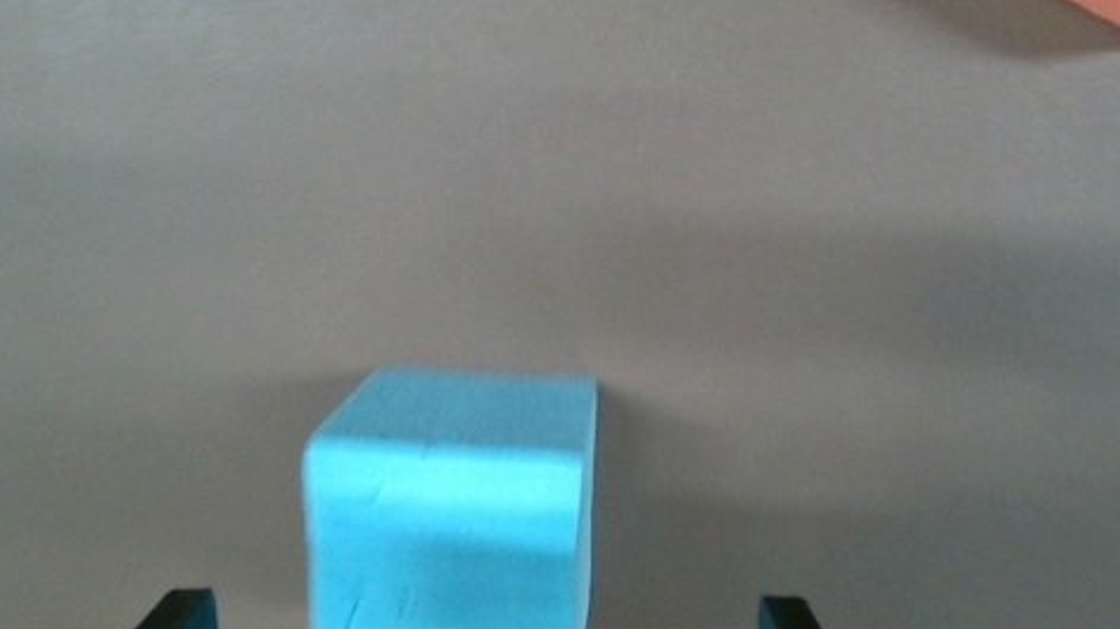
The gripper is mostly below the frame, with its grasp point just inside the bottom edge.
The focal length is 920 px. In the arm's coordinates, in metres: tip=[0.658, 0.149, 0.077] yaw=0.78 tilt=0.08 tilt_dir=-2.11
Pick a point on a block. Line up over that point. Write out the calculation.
Block: pixel (447, 480)
Going straight down, the gripper lands at: (512, 554)
Gap right in the image ≈ -0.014 m
Gap up in the image ≈ 0.016 m
Image right, in the arm's axes = (cos(yaw), sin(yaw)) = (cos(0.78), sin(0.78)) = (0.711, 0.703)
Image up, in the arm's axes = (-sin(yaw), cos(yaw)) = (-0.703, 0.711)
Move = gap right × image right + gap up × image up = -0.014 × (0.711, 0.703) + 0.016 × (-0.703, 0.711) = (-0.021, 0.002) m
Target = tip + move = (0.658, 0.149) + (-0.021, 0.002) = (0.637, 0.151) m
Length of the move = √((-0.021)² + 0.002²) = 0.021 m
Already lined up (within 0.02 m)? 0.021 ≥ 0.02, so no
